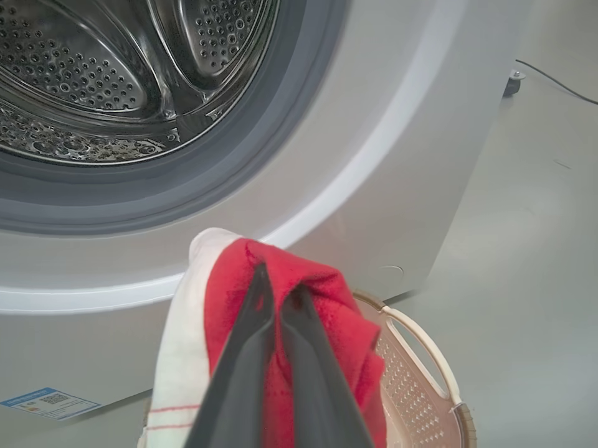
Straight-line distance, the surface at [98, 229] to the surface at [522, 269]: 26.2 in.
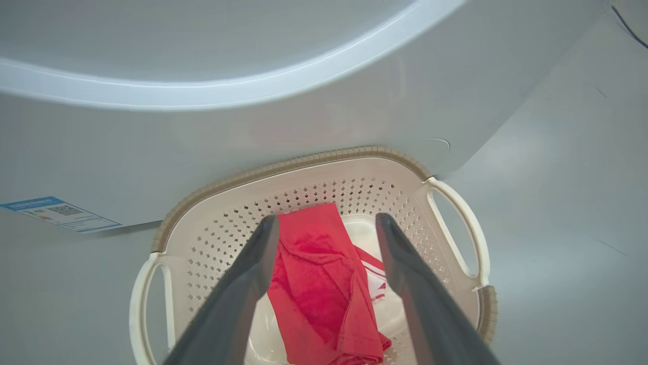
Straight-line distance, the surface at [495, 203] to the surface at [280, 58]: 17.1 in.
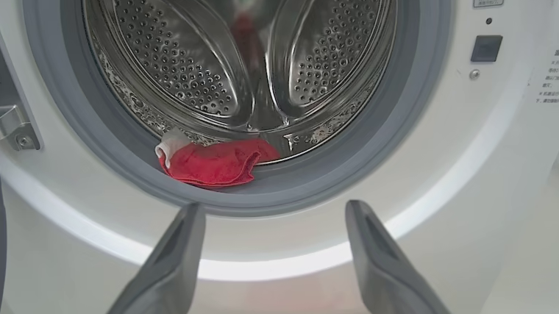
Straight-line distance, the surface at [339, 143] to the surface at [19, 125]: 10.7 in.
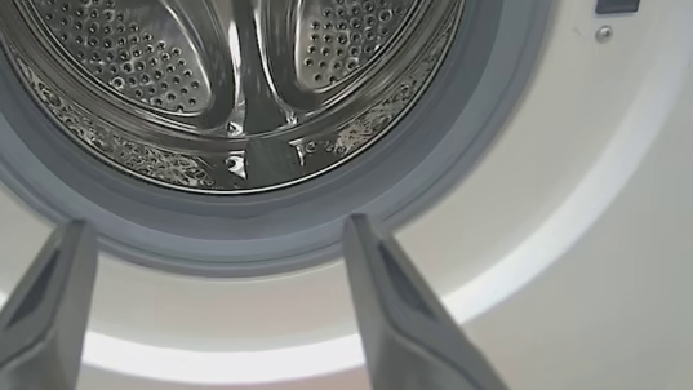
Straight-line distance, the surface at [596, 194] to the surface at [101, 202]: 11.1 in.
